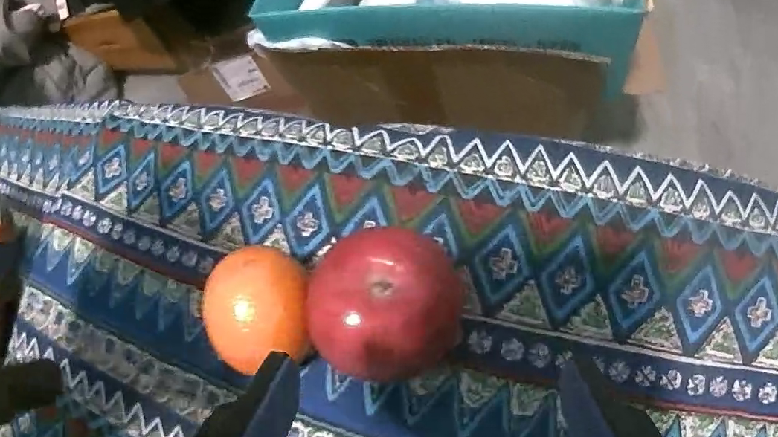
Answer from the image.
### Which is further off, the small orange at [252, 306] or the teal crate at [599, 31]?
A) the teal crate
B) the small orange
A)

### Can you tell how far the red apple at [384, 293] is from the camera?
A) 7.1 inches
B) 22.3 inches
C) 39.7 inches
D) 12.6 inches
A)

### teleop here, will the red apple at [384, 293] fit between the pads at 4 inches open?
A) Yes
B) No
A)

### How far apart, point to point, are the red apple at [384, 293] and the teal crate at [599, 31]?
A) 11.2 inches
B) 2.2 inches
C) 6.6 inches
D) 3.8 inches
A)

